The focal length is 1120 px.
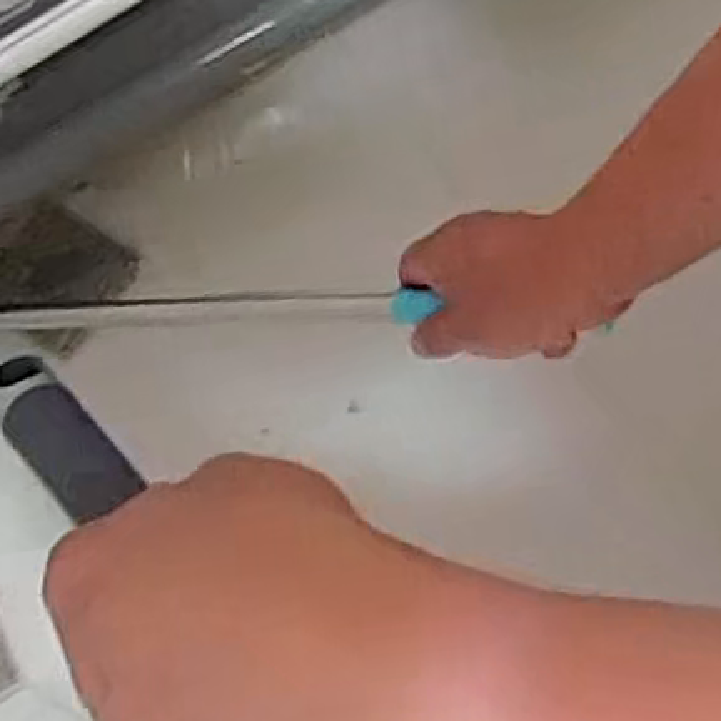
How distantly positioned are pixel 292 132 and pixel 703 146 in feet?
1.45

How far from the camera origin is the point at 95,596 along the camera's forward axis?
0.933 feet

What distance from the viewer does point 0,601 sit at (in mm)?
728

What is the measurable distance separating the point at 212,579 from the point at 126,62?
21.79 inches

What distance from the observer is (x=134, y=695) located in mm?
279

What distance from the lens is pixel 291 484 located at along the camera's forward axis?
288 mm

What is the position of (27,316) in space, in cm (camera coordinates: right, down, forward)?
(-20.9, -2.7, 70.4)

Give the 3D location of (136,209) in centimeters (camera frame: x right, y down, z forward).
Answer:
(-16.1, -10.8, 80.5)

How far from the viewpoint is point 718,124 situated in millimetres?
422

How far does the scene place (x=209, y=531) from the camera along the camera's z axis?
279mm

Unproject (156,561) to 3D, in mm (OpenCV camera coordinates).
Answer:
(-51, 50, 279)

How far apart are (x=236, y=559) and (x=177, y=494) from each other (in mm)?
35

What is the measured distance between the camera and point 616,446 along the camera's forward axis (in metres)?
0.76

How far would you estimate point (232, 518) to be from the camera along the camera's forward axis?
11.05 inches

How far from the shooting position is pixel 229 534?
276mm

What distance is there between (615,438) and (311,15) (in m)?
0.34
